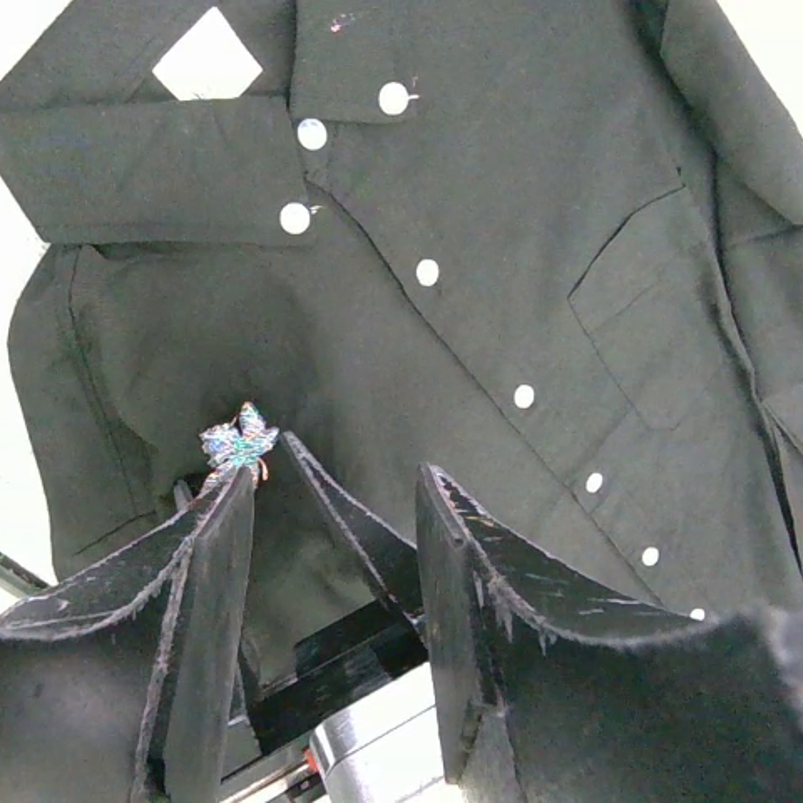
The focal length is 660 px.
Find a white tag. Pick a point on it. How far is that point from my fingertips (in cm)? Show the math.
Where the fingertips would meet: pixel (331, 486), depth: about 14.9 cm
White tag: pixel (208, 56), depth: about 22.7 cm
Ahead = object depth - fingertip depth = 22.7 - 14.9 = 7.8 cm
Right of the fingertips: about -4.4 cm
Down from the fingertips: about -14.0 cm
Total distance = sqrt(ahead^2 + right^2 + down^2) = sqrt(7.8^2 + (-4.4)^2 + (-14.0)^2) = 16.6 cm
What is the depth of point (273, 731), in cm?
18.2
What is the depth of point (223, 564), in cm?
11.2
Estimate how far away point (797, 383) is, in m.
0.385
